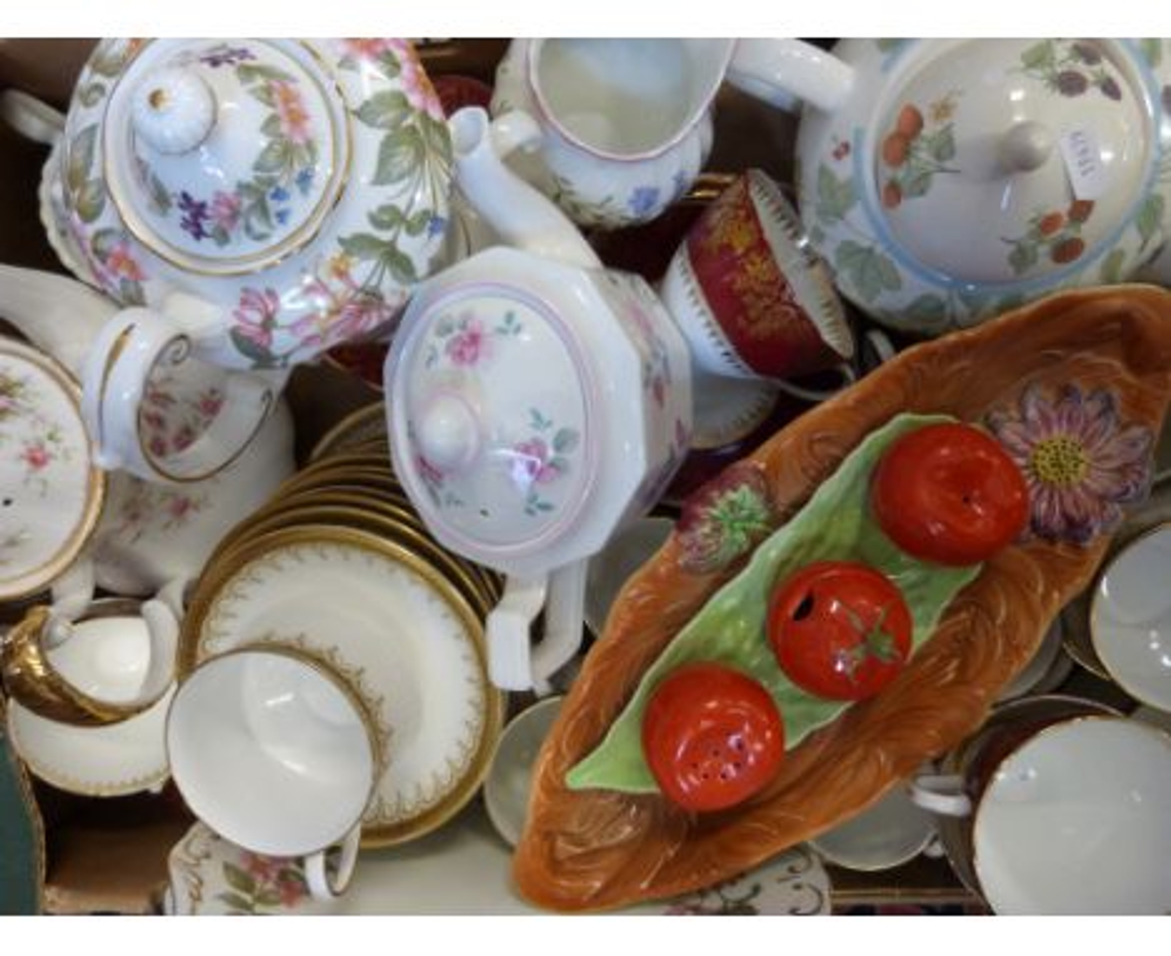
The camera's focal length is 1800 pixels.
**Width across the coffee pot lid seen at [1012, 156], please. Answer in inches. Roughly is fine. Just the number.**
4

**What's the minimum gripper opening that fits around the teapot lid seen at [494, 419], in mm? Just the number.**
107

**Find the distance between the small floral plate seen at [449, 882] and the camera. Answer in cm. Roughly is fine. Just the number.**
82

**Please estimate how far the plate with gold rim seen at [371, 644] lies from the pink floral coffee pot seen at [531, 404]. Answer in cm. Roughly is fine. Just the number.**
16

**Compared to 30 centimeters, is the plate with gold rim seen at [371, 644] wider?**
No

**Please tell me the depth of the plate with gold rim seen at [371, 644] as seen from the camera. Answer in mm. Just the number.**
783

